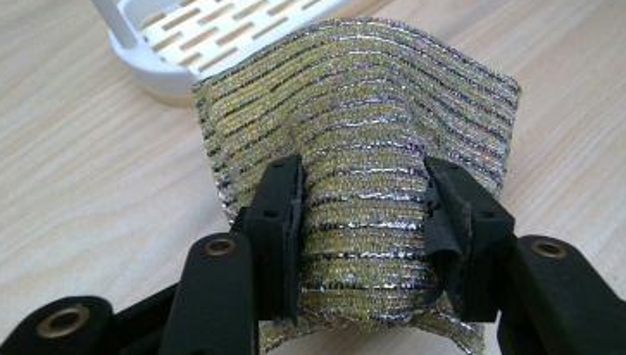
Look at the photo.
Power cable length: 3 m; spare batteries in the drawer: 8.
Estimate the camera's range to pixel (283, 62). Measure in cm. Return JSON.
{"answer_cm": 12.3}
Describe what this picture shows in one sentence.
A black two-fingered gripper holds a glittery gold and silver striped cloth above a pale wood-grain surface, with a white slotted rack behind it.
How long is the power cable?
The power cable is 3 m long.
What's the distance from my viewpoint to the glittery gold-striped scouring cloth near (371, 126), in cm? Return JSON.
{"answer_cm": 9.4}
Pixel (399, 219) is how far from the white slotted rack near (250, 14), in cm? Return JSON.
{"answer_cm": 15.2}
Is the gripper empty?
No, it's holding something.
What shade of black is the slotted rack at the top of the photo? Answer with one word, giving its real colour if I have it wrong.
White
